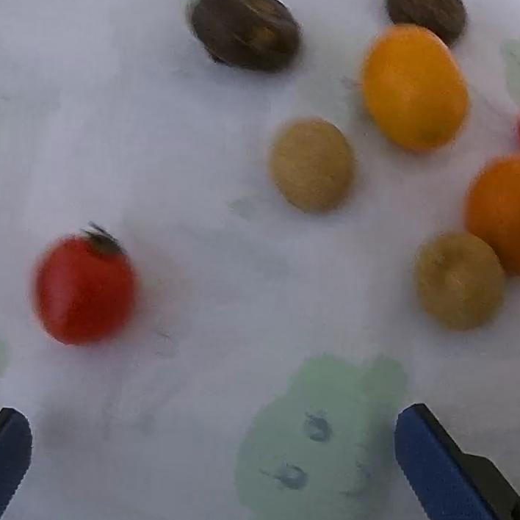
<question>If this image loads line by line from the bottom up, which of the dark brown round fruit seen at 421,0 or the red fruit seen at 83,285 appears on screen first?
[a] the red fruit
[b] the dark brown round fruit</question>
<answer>a</answer>
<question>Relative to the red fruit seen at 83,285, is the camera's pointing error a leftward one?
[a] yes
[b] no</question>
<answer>b</answer>
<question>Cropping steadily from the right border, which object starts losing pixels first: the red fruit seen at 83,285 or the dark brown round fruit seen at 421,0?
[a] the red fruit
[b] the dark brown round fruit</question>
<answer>b</answer>
